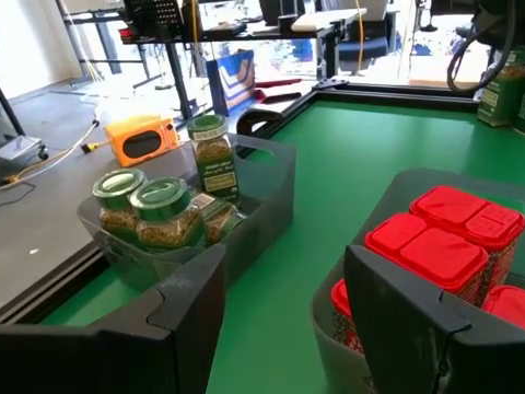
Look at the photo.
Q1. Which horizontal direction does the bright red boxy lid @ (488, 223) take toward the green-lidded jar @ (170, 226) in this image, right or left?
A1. Left

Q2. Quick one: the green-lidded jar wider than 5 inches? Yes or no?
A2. No

